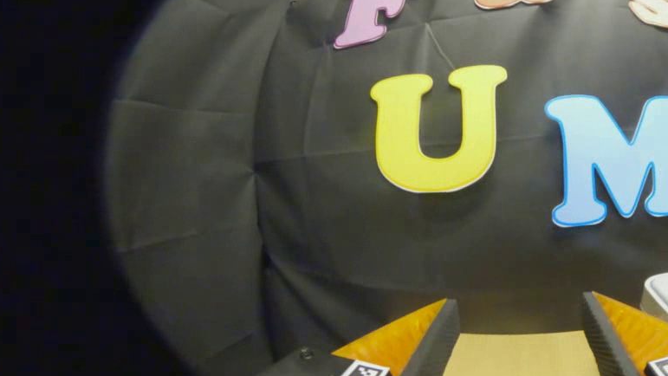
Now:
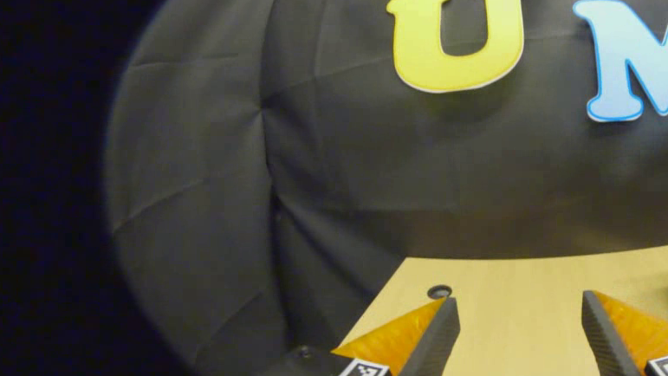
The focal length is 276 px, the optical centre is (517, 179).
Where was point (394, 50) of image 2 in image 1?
[376, 143]
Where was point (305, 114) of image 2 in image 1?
[295, 187]
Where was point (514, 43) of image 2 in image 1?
[486, 149]
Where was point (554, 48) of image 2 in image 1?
[526, 149]
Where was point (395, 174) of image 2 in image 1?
[376, 258]
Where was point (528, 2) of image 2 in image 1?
[503, 98]
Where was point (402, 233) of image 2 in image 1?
[383, 302]
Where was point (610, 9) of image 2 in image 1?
[581, 106]
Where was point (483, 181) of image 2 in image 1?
[455, 272]
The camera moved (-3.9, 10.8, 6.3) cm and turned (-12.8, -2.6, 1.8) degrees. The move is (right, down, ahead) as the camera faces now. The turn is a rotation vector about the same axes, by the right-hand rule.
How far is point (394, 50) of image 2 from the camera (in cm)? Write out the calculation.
In image 1: (376, 143)
Lens distortion: too large to triangulate
Depth by eye ≈ 53.5 cm
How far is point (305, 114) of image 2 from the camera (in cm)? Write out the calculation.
In image 1: (295, 187)
Lens distortion: too large to triangulate
Depth by eye ≈ 57.9 cm
